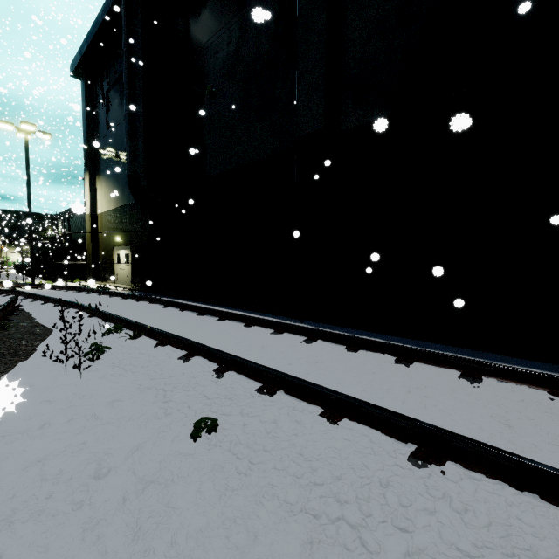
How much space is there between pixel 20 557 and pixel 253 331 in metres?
4.61

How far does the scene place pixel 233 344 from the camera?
5.03 metres

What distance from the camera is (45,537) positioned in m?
1.62

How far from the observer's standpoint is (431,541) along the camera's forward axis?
1.56 metres

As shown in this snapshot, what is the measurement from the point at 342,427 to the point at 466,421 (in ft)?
4.02

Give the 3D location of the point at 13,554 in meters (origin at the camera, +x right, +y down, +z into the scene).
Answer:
(-1.46, 1.51, 1.53)

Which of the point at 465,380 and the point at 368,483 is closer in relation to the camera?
the point at 368,483

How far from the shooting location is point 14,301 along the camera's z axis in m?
9.27

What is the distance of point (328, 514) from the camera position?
176 centimetres

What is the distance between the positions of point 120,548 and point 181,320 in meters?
5.63

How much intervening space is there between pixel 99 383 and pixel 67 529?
2329mm

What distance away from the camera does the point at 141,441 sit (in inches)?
98.7

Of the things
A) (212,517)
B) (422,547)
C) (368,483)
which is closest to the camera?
(422,547)

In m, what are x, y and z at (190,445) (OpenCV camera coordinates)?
(-0.78, 1.46, 2.46)

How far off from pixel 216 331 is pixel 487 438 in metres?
4.83

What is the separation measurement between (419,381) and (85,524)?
3507 mm

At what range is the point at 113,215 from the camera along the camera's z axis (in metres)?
18.6

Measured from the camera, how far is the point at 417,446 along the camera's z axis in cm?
224

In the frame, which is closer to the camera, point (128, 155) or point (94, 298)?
point (94, 298)

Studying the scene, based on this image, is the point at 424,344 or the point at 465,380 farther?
the point at 424,344

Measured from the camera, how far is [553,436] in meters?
2.43

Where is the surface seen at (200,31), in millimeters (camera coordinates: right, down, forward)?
(-3252, -10224, 11500)

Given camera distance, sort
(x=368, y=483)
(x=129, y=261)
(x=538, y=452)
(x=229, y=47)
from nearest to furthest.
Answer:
1. (x=368, y=483)
2. (x=538, y=452)
3. (x=229, y=47)
4. (x=129, y=261)
